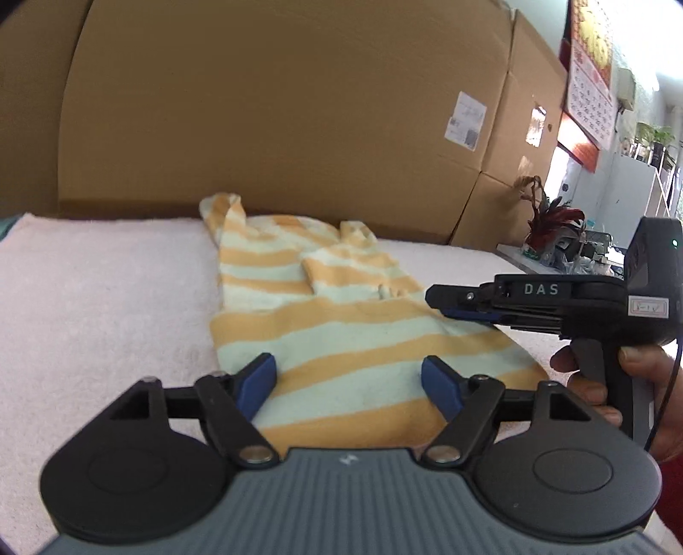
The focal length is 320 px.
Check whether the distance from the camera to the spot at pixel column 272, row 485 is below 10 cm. Yes.
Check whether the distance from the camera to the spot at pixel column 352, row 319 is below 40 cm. Yes.
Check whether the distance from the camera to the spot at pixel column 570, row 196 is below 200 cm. Yes.
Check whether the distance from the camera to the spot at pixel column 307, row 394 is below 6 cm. No.
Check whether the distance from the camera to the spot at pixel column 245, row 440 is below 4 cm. No.
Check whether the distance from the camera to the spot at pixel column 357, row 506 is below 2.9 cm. No.
